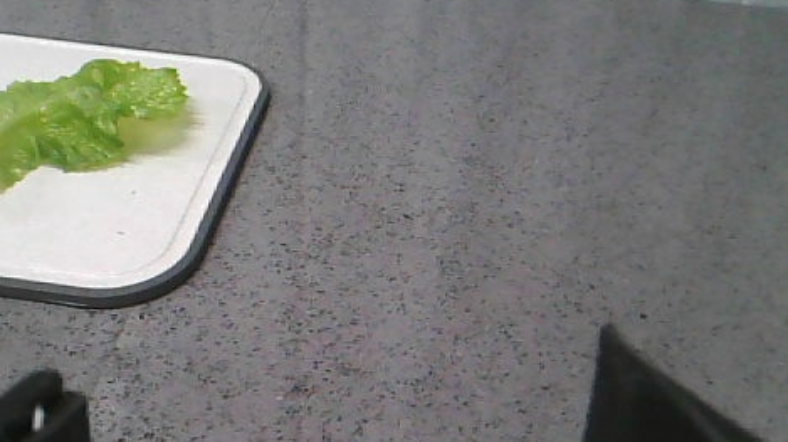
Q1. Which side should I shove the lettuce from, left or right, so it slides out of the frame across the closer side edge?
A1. right

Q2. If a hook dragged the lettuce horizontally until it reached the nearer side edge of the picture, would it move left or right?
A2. left

